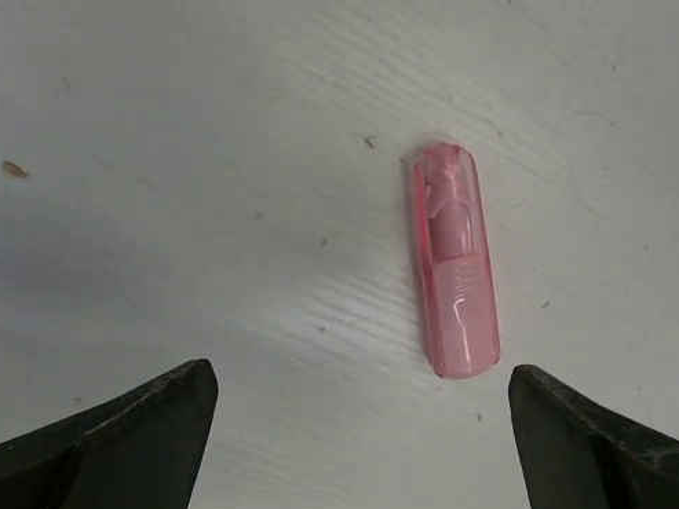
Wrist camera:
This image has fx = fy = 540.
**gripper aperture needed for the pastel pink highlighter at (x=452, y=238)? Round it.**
1 inch.

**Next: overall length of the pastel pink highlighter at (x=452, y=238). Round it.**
3 inches.

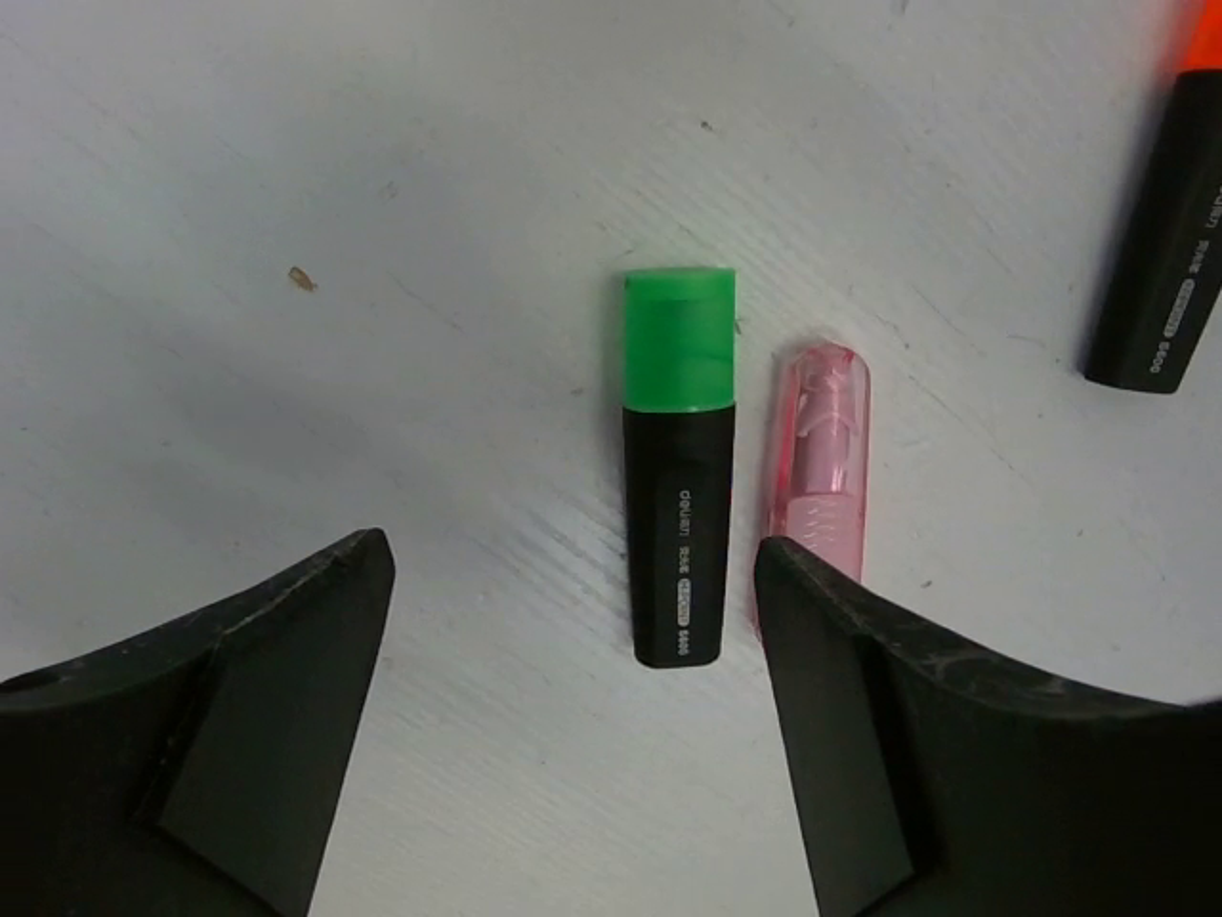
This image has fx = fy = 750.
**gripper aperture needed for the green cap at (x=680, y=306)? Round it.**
1 inch.

